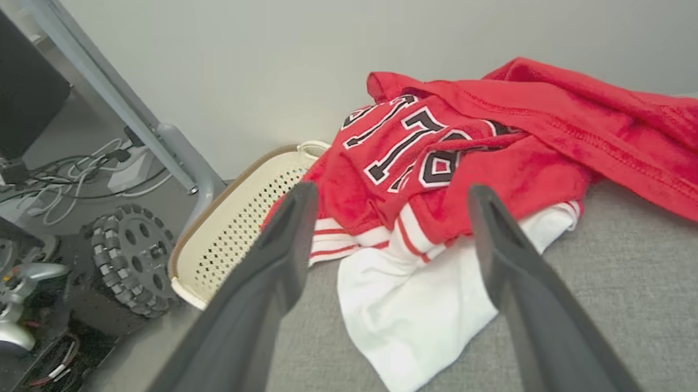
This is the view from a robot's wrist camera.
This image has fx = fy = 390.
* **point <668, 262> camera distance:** 169 mm
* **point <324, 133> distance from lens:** 705 mm
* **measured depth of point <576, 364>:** 58 mm
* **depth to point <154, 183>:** 1140 mm
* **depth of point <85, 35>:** 660 mm
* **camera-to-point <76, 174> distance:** 1317 mm
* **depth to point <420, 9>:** 487 mm
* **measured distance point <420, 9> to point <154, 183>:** 927 mm
